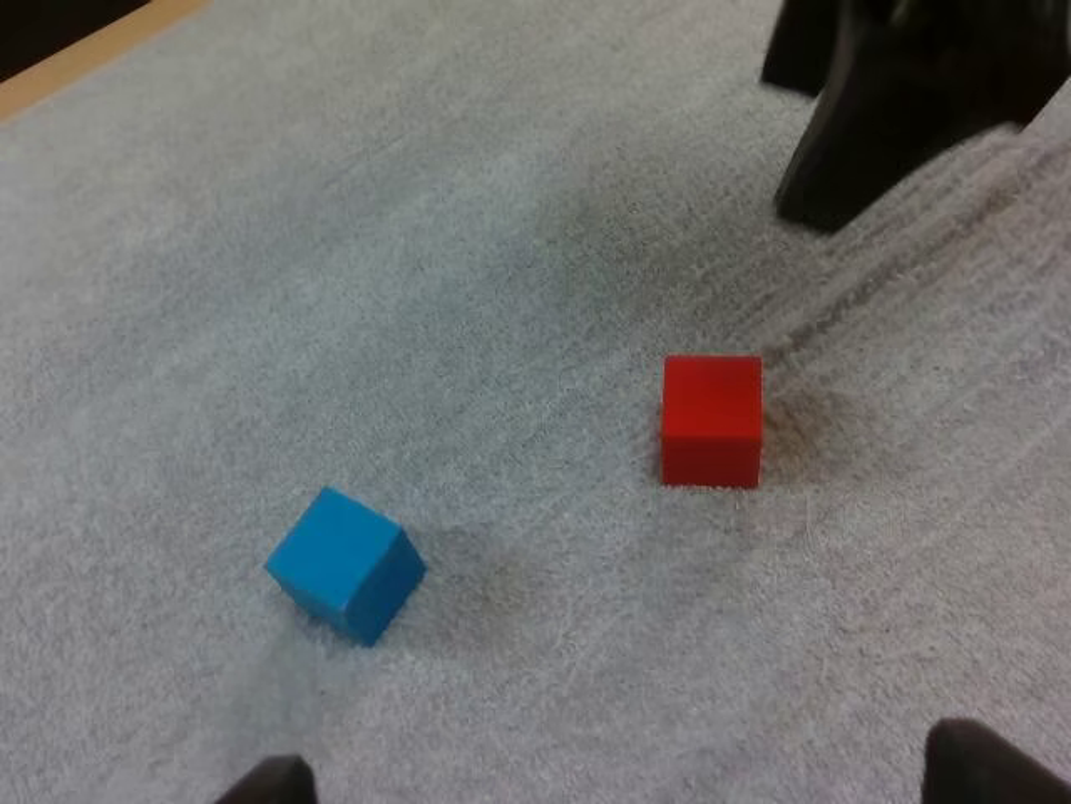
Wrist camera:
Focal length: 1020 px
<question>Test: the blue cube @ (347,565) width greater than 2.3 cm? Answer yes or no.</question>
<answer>Yes.</answer>
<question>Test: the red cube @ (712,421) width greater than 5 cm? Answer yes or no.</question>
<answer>No.</answer>
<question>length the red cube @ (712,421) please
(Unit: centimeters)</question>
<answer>It's 4.2 cm long.</answer>
